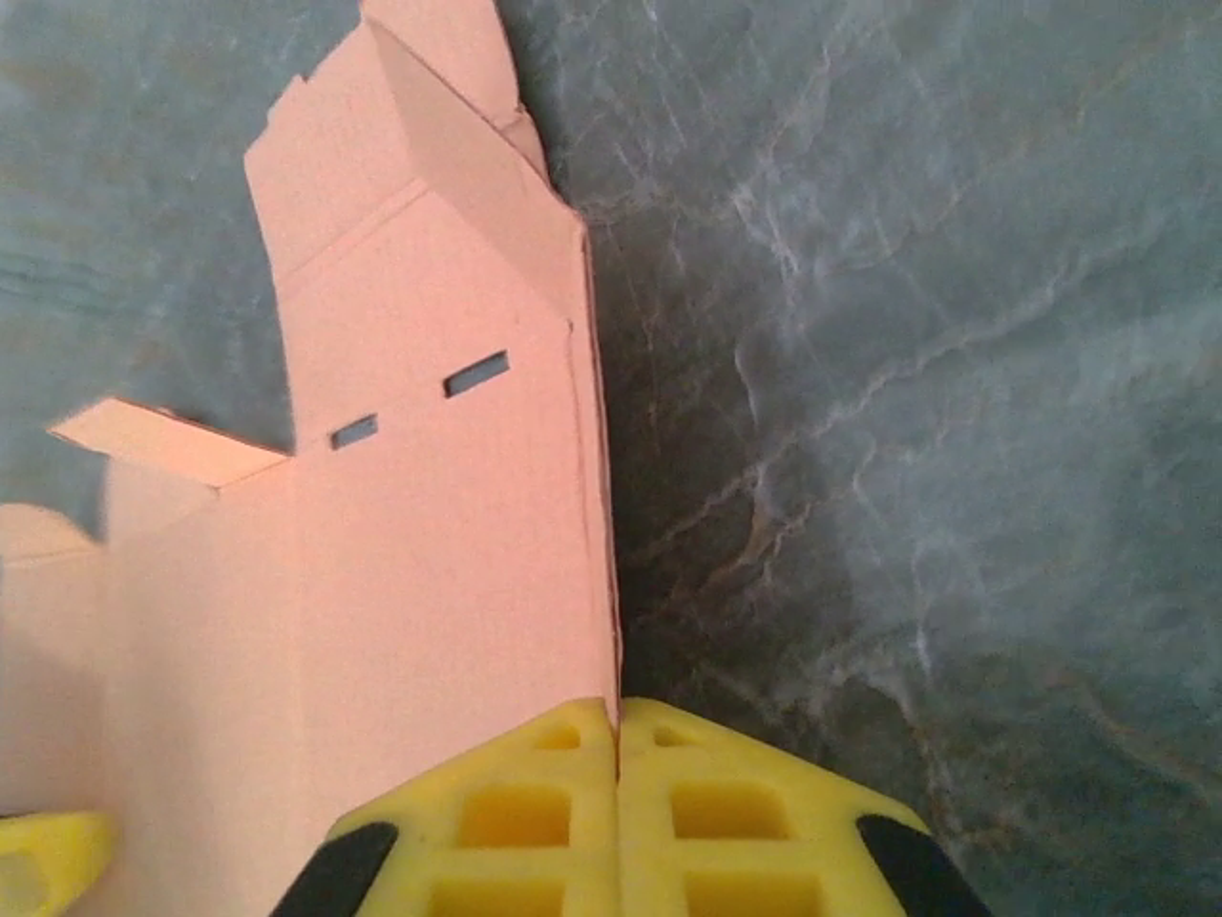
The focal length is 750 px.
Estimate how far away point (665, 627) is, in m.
0.122
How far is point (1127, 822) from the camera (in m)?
0.083
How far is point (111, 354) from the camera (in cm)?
28.2
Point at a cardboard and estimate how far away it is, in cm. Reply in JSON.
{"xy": [291, 631], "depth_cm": 18.9}
